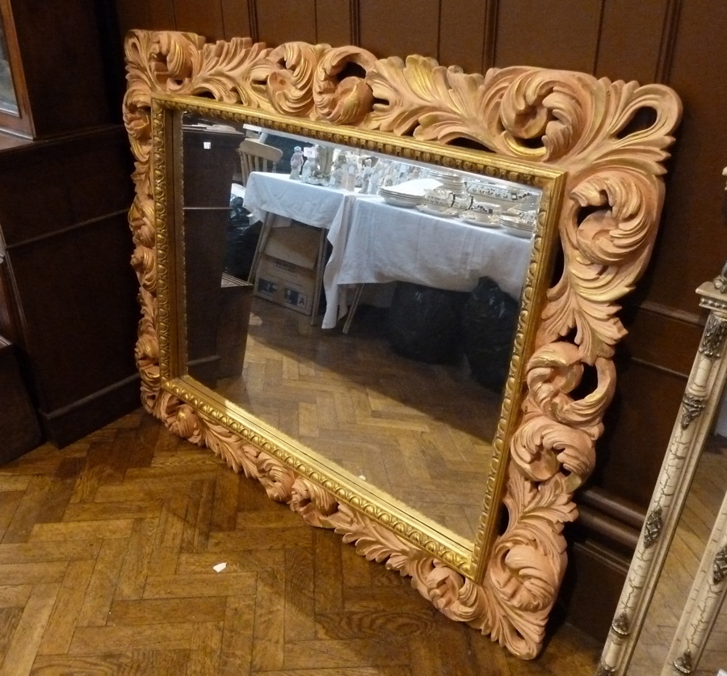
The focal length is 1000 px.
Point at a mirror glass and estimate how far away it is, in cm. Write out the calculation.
Location: (357, 304)
Endpoints: (186, 114), (489, 469)
Size in the image = sqrt((489 - 186)^2 + (469 - 114)^2) = 467 px
Actual size: about 94.0 cm
Distance = focal length * actual size / size in the image = 1000 * 94.0 / 467 = 201.3 cm
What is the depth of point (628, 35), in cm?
153.2
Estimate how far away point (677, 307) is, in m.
1.618
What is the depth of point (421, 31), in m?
1.722
